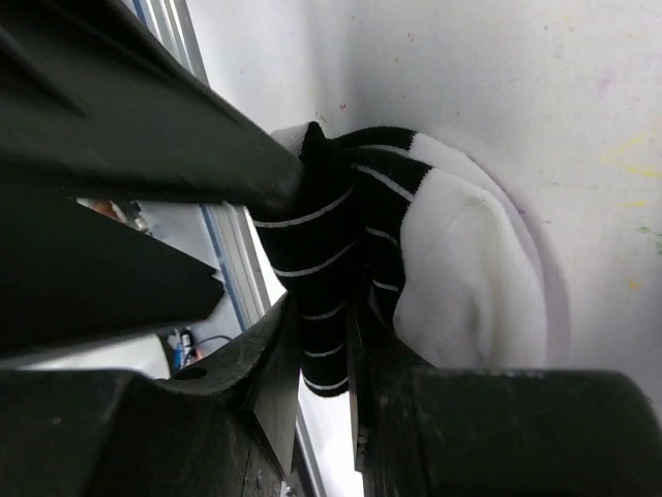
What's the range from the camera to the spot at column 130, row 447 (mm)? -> about 36 millimeters
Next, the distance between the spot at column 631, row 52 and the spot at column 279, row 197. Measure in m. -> about 0.062 meters
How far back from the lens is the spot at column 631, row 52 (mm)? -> about 63 millimeters
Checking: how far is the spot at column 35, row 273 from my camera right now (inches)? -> about 3.3 inches
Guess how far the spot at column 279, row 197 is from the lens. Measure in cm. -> about 7.4 centimeters
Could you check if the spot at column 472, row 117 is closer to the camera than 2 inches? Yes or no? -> no
